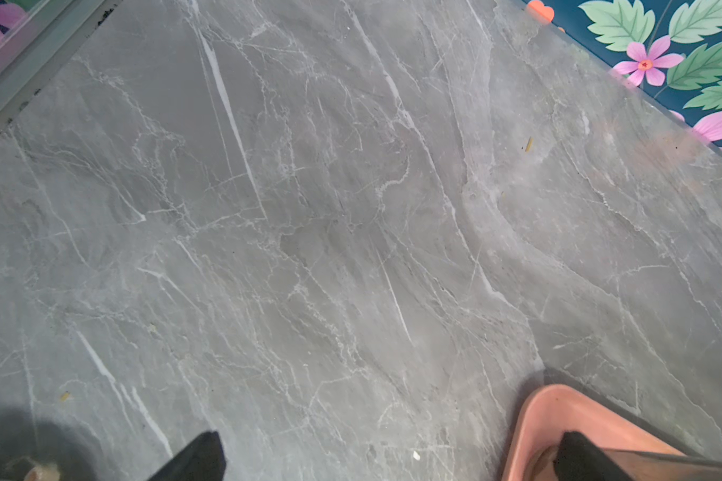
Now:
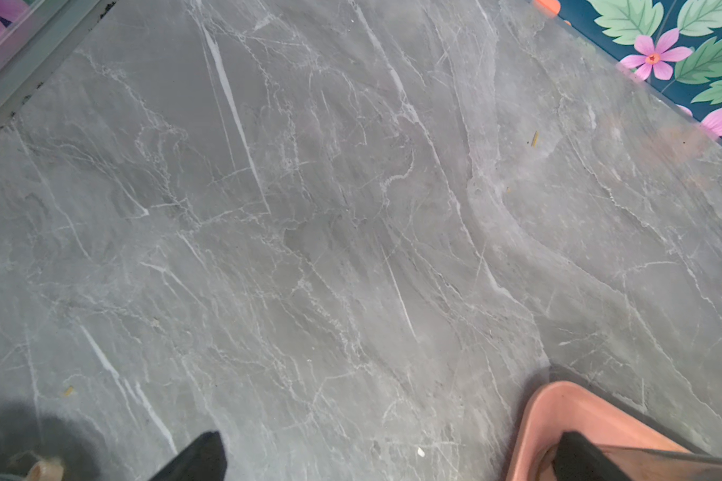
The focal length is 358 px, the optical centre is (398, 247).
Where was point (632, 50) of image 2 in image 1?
[625, 57]
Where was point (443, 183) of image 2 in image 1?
[438, 188]
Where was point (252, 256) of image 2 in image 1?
[249, 262]
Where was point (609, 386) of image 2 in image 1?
[603, 389]
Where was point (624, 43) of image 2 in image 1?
[617, 49]
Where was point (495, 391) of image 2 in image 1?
[490, 395]
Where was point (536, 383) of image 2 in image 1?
[531, 386]
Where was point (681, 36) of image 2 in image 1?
[673, 43]
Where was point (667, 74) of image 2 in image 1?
[659, 80]
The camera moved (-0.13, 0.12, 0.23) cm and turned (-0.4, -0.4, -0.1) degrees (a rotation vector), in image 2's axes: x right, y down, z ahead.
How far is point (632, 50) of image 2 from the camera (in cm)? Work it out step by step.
Match in image 1: (625, 57)
Lens distortion: small, but non-square pixels can throw off triangulation
Estimated depth ≈ 39.1 cm
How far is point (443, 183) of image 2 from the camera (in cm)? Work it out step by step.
Match in image 1: (438, 188)
Lens distortion: small
Without the rotation = (438, 188) rotated by (0.4, 0.4, 0.1) degrees = (441, 185)
Parallax in x = 441 - 443 = -2 px, too small to triangulate
Estimated depth ≈ 28.3 cm
